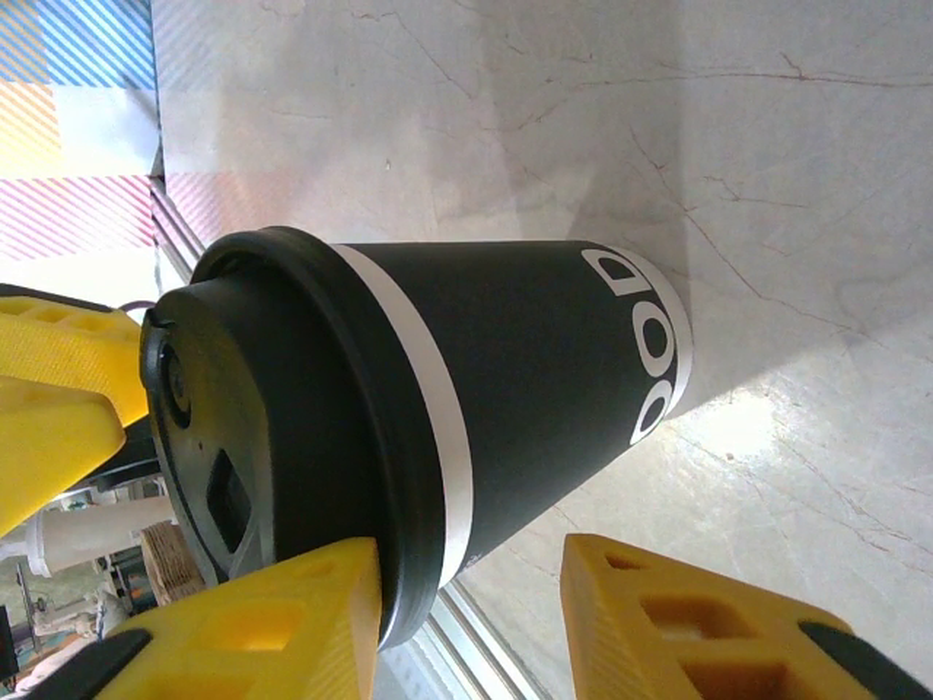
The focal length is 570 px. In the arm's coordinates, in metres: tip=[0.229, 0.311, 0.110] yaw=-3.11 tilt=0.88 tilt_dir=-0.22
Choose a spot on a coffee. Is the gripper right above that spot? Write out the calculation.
Coffee: at (497, 381)
Spot straight below the gripper: (468, 568)
Offset right in the picture ≈ -0.009 m (measured parallel to the ground, though from here the point appears right of the landing spot)
Offset up in the picture ≈ 0.026 m
Picture right, in the arm's axes = (cos(yaw), sin(yaw)) = (cos(-3.11), sin(-3.11)) = (-1.000, -0.032)
Picture up, in the arm's axes = (-sin(yaw), cos(yaw)) = (0.032, -1.000)
Move = offset right × picture right + offset up × picture up = -0.009 × (-1.000, -0.032) + 0.026 × (0.032, -1.000) = (0.010, -0.026) m
Target = tip + move = (0.229, 0.311) + (0.010, -0.026) = (0.239, 0.285) m
Length of the move = √(0.010² + (-0.026)²) = 0.028 m
Lined up (within 0.02 m)? 0.028 ≥ 0.02, so no
